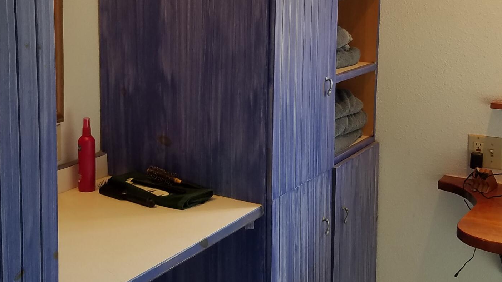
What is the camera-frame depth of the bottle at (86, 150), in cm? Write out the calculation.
Edge pixels: (87, 117), (86, 192)
Physical span parallel to the image plane ≈ 22.5 cm
Span in pixels = √((87 − 86)² + (192 − 117)²) = 75 px
Focal length ≈ 810 px
Depth = focal length × physical span ÷ span in pixels = 810 × 22.5 ÷ 75 = 243.0 cm
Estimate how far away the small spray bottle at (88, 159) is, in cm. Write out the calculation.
Edge pixels: (87, 117), (86, 191)
Physical span parallel to the image plane ≈ 22.6 cm
Span in pixels = √((87 − 86)² + (191 − 117)²) = 74 px
Depth = focal length × physical span ÷ span in pixels = 810 × 22.6 ÷ 74 = 247.4 cm
